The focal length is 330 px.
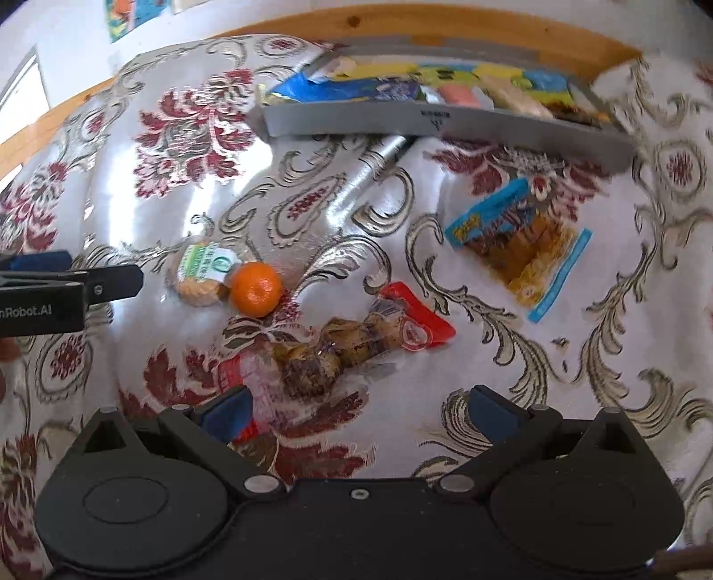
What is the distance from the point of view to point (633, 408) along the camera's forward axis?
0.444 feet

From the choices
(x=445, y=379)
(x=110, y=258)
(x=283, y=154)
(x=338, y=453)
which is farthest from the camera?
(x=283, y=154)

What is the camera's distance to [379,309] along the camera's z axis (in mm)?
212

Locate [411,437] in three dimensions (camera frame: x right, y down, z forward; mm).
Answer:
(25, 64, 155)

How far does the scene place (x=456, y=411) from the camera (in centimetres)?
16.4

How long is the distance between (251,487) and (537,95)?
1.574ft

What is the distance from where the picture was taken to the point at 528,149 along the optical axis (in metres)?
0.238

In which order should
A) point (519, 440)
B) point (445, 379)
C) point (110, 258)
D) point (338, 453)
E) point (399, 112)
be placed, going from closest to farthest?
point (519, 440), point (338, 453), point (445, 379), point (110, 258), point (399, 112)

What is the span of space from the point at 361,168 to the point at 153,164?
22.3 centimetres

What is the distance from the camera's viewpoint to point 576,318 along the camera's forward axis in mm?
192

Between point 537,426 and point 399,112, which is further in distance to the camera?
point 399,112

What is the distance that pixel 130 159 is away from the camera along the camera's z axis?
0.856ft

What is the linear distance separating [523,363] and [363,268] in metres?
0.123

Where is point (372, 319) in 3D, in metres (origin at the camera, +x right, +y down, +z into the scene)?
(0.007, 0.007, 0.201)

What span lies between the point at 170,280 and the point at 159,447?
0.197 meters

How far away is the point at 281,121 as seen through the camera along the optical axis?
285 millimetres

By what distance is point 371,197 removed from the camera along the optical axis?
239 millimetres

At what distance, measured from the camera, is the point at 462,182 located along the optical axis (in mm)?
235

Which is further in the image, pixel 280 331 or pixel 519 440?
pixel 280 331

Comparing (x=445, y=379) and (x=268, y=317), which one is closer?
(x=445, y=379)

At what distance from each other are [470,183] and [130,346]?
0.914 ft

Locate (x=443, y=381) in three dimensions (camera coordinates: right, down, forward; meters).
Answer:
(0.046, 0.041, 0.180)

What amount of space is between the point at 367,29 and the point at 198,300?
0.454m
